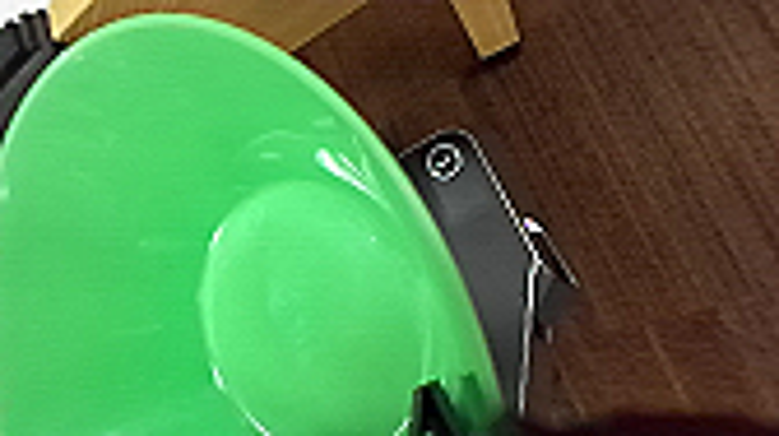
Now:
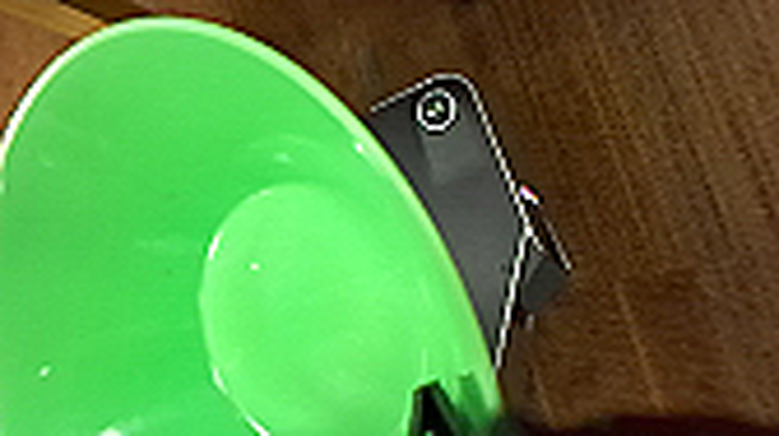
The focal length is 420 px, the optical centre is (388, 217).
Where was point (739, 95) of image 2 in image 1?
[736, 148]
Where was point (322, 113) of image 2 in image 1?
moved
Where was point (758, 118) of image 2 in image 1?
[756, 168]
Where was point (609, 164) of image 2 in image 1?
[625, 217]
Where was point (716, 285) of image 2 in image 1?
[739, 321]
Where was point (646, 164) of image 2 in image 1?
[659, 214]
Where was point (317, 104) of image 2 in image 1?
moved
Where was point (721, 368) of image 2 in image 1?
[753, 398]
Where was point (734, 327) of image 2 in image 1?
[760, 359]
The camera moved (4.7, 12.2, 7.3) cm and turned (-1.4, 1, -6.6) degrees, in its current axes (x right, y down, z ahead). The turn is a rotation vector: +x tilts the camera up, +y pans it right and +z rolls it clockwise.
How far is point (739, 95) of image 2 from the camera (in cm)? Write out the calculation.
In image 1: (736, 148)
Lens distortion: small
Corrected for the turn = (736, 148) rotated by (1.4, -1, 6.6) degrees = (731, 178)
Disparity in y = 178 - 95 = 83 px
Pixels from centre = 178 - 217 = -39 px
Depth = (focal length · move down - pixels from centre · move ahead) / disparity = (420 · 12.2 - (-39) · 7.3) / 83 = (5124 - (-284.7)) / 83 = 5408.7 / 83 = 65.2 cm
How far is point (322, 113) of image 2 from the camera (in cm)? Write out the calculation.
In image 1: it moved, so can't triangulate
Depth ≈ 13.2 cm
